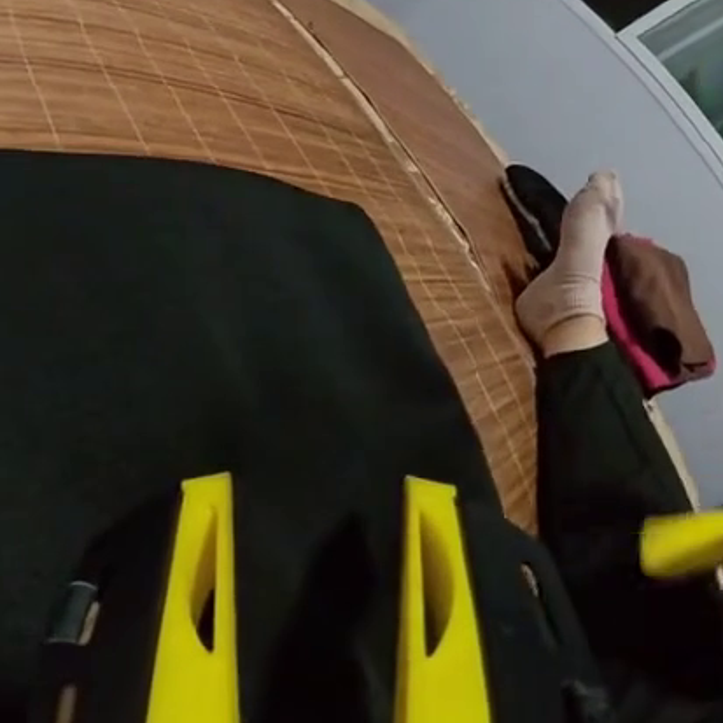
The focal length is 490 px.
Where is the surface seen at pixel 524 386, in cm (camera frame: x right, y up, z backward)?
(20.1, -2.4, -59.9)

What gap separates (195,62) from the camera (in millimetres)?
462

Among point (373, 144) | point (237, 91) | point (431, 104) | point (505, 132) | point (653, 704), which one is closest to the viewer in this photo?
point (653, 704)

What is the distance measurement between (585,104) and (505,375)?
7.143 feet

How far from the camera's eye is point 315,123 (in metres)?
0.569

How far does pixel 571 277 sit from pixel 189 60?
1.882 ft

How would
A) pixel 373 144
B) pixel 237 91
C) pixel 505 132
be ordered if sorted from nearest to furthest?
pixel 237 91 → pixel 373 144 → pixel 505 132

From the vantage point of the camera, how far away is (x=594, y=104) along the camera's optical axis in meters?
2.090

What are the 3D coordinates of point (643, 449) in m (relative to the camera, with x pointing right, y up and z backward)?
(0.312, -0.080, -0.495)

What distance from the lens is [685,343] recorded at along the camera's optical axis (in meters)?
0.755

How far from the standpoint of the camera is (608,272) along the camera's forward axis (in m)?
0.802

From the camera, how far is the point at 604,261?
81.5 cm

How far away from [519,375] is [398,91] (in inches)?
27.32

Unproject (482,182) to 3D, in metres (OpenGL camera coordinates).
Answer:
(0.260, 0.392, -1.050)

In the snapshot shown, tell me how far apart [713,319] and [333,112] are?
2.017 metres

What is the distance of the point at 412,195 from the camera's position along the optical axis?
0.655 m

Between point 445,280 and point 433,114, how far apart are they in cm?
70.7

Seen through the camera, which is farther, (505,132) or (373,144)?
(505,132)

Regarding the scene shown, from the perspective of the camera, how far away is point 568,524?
45.4 centimetres

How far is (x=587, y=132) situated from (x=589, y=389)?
6.762 feet

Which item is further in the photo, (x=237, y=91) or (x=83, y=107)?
(x=237, y=91)

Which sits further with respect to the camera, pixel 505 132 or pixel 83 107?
pixel 505 132

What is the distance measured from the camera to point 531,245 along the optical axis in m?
1.036
